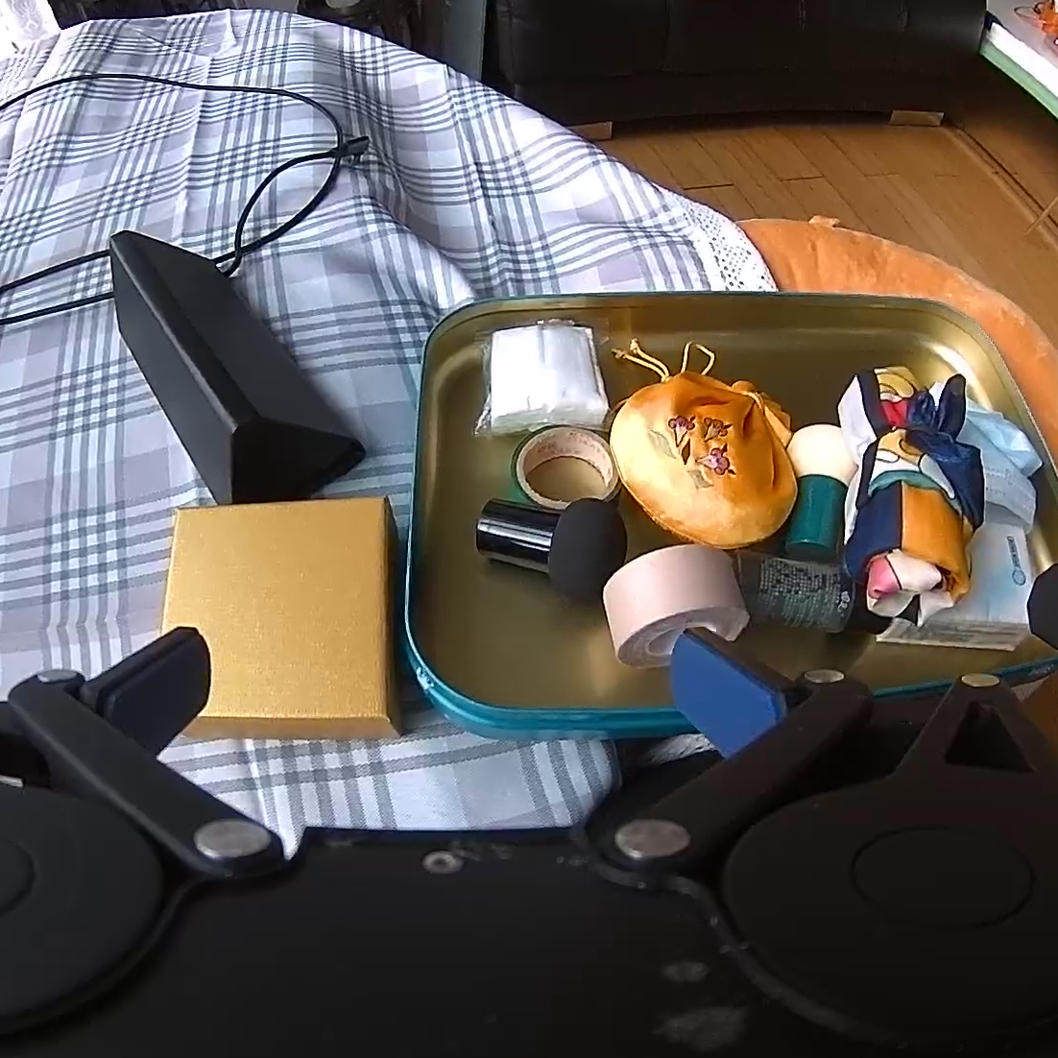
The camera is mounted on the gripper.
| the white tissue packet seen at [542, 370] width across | 0.049 m. |
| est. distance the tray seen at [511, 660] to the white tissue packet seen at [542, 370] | 0.126 m. |
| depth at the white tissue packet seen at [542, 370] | 0.311 m. |
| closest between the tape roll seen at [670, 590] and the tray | The tape roll. |
